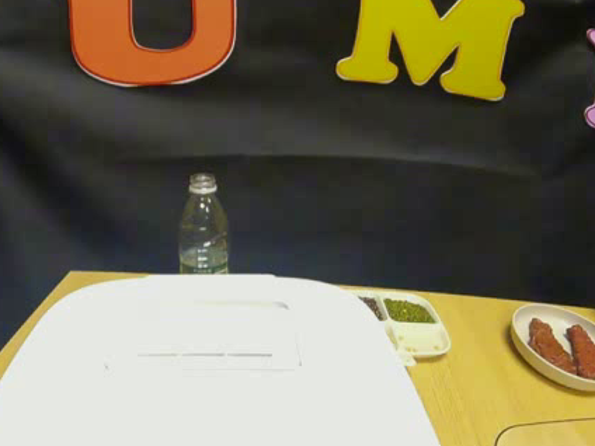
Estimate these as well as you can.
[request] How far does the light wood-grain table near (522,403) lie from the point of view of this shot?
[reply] About 44.1 cm from the camera.
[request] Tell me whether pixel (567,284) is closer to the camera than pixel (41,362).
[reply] No.
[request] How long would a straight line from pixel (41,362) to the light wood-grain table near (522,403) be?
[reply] ~49.6 cm
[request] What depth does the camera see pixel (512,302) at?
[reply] Pixel (512,302) sits about 70.5 cm away.
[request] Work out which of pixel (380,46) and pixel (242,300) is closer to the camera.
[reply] Pixel (242,300), I think.
